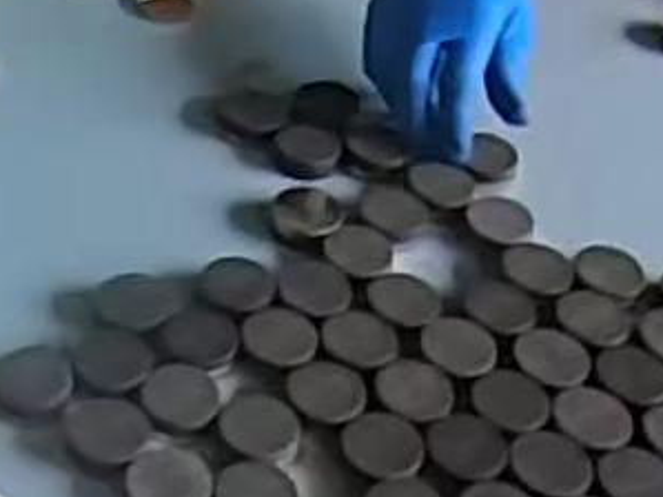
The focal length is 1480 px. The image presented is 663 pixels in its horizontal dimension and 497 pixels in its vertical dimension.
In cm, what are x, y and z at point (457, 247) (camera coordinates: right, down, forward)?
(5.9, -0.1, 70.6)

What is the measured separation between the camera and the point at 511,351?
660 mm

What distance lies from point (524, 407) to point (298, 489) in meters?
0.111

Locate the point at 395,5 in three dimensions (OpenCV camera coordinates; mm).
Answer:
(33, -127, 779)

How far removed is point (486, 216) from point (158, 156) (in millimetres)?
163

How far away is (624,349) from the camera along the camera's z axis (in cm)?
67.0

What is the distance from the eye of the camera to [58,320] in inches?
25.40

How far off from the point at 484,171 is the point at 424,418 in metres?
0.173

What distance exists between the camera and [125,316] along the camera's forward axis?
0.645 meters

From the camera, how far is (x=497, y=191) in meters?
0.748

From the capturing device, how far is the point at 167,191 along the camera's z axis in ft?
2.344

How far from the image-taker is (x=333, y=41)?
0.882 meters

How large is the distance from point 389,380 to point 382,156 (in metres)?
0.154

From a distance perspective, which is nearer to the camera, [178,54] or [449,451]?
[449,451]

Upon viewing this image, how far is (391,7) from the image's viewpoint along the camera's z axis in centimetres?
78.0

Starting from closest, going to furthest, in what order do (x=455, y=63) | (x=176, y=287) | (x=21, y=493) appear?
(x=21, y=493) < (x=176, y=287) < (x=455, y=63)

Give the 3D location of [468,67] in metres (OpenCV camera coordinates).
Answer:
(0.067, -0.089, 0.739)

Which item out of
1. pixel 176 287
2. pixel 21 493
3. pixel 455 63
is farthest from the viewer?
pixel 455 63

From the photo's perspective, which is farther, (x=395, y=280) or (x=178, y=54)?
(x=178, y=54)

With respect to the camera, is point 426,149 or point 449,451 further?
point 426,149

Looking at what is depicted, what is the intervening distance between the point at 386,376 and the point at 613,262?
14.3cm

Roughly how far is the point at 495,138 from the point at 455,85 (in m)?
0.045

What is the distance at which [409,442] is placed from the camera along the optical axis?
610 mm
